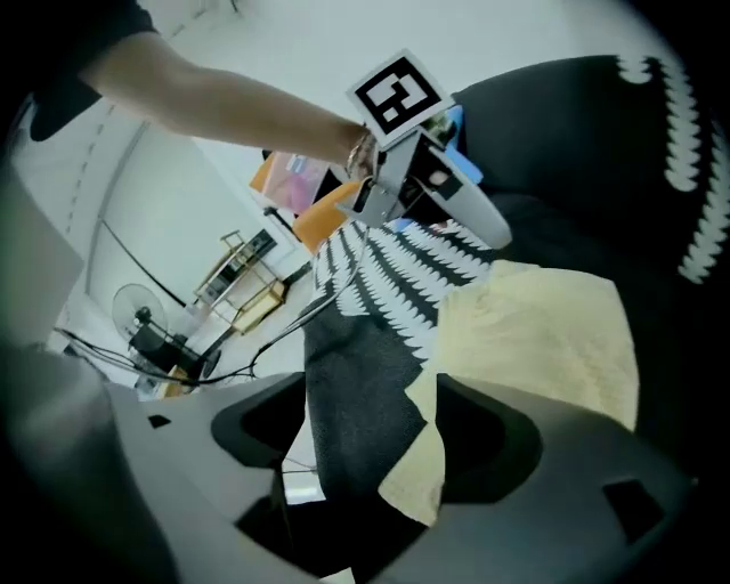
### The surface at (x=491, y=266) vs the surface at (x=408, y=225), which is nearer the lens?
surface at (x=491, y=266)

### Is the surface at (x=323, y=207) more than 10 inches from where the picture was taken?
Yep.

### How far from the camera would you say the surface at (x=516, y=311) is in inches? Digits only.
6.3

### The surface at (x=399, y=378) and the surface at (x=323, y=207): distance in inches? Digits only.
28.4

### What's the camera depth reading for the surface at (x=230, y=366) in inches? Digits only.
50.4

### In the actual world, the surface at (x=408, y=225) is how far from the surface at (x=516, y=311) in inches? Digits only.
13.1

